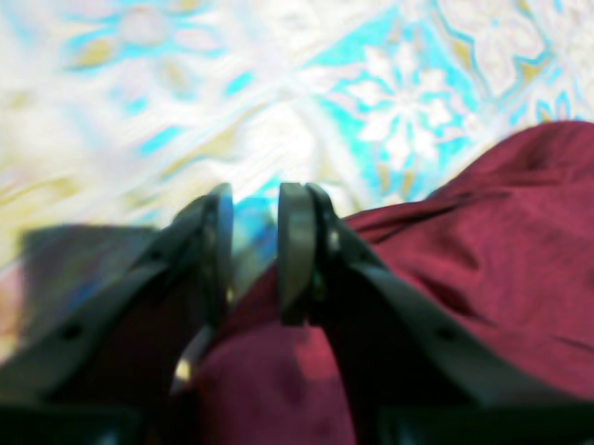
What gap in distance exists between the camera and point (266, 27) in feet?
0.489

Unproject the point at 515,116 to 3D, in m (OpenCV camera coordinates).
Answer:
(0.123, -0.060, 0.202)

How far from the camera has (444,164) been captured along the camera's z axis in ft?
0.583

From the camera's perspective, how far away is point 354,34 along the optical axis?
16.6 centimetres

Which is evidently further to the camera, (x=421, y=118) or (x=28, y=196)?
(x=421, y=118)

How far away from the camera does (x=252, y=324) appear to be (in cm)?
12.0

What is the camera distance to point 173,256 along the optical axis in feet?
0.270

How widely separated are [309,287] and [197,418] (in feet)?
0.215

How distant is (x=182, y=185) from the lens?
12.6 centimetres

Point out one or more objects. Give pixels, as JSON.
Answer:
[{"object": "t-shirt", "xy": [515, 259]}]

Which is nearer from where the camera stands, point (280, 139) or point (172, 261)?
point (172, 261)

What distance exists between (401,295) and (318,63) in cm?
12.2

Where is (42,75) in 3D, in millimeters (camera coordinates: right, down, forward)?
(-90, -52, 111)

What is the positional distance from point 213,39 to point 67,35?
5.4 cm

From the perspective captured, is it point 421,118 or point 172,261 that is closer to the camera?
point 172,261

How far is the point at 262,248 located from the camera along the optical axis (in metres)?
0.135

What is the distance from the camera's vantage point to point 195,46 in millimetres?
135

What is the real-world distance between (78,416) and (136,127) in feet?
0.358
